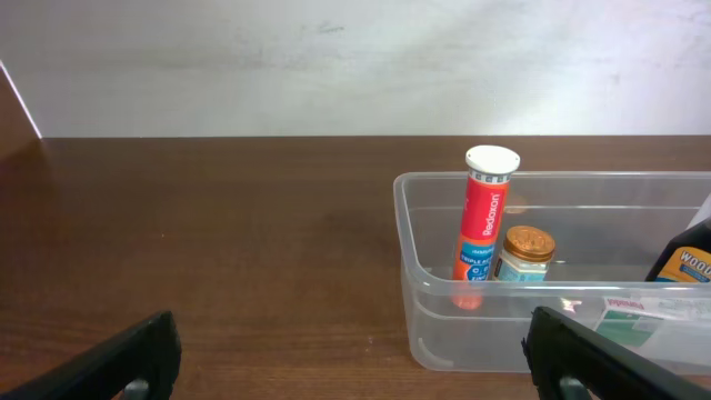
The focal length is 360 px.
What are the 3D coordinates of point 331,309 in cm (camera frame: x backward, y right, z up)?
(-31.0, -2.2, -9.3)

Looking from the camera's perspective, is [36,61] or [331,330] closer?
[331,330]

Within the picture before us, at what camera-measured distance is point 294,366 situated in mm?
267

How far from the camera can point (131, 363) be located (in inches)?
2.99

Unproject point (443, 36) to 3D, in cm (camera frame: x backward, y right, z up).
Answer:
(-54.4, 13.2, 25.0)

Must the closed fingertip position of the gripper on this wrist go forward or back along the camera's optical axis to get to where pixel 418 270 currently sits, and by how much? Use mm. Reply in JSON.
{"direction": "forward", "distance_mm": 124}

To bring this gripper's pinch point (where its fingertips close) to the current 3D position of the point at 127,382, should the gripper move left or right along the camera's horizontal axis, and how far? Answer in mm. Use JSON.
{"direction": "left", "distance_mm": 47}

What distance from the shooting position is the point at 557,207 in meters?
0.31

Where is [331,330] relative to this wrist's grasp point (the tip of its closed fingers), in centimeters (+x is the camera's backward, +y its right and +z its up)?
(-19.8, -1.9, -7.1)

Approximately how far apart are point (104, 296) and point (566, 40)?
2.224 feet

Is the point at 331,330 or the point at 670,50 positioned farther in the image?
the point at 670,50

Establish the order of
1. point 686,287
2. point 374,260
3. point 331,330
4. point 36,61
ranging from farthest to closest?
1. point 36,61
2. point 374,260
3. point 331,330
4. point 686,287

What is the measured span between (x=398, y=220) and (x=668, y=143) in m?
0.59

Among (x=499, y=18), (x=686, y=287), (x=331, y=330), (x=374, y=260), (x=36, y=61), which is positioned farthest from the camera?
(x=36, y=61)

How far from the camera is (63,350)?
0.28 metres

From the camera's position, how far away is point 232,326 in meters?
0.30

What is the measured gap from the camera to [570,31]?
1.768 feet

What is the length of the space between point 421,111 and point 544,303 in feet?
1.47

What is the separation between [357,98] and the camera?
1.950 ft

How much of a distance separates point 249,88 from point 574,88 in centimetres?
53.0

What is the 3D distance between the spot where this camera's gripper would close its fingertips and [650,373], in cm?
6.2

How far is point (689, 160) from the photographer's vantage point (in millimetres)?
537

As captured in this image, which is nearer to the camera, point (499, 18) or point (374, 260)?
point (374, 260)

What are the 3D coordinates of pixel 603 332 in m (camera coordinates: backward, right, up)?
(-0.236, 0.163, -0.087)

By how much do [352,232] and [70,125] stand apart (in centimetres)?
56.6

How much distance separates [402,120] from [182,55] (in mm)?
366

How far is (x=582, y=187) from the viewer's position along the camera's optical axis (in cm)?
30.4
